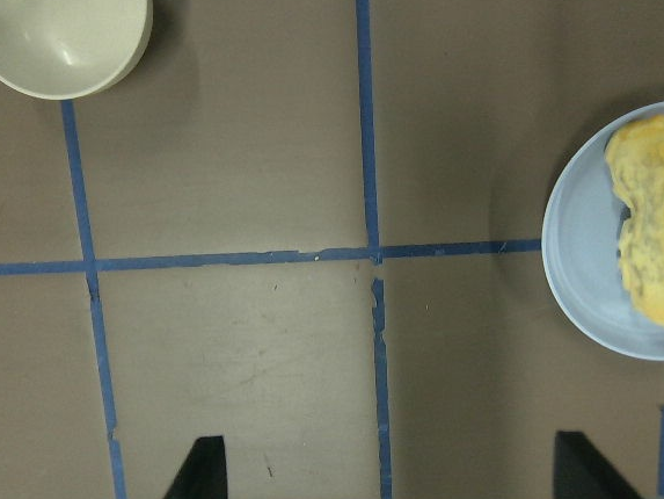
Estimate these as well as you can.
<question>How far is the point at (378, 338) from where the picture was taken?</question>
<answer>The point at (378, 338) sits about 45 centimeters away.</answer>
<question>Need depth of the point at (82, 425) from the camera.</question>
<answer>I'd say 48 centimeters.</answer>
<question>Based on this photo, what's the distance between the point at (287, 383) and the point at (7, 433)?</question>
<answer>26 centimeters or so.</answer>
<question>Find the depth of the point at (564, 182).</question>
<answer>41 centimeters or so.</answer>
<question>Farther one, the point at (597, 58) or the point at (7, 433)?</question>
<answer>The point at (7, 433) is further.</answer>
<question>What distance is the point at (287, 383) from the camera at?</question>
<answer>The point at (287, 383) sits about 47 centimeters away.</answer>
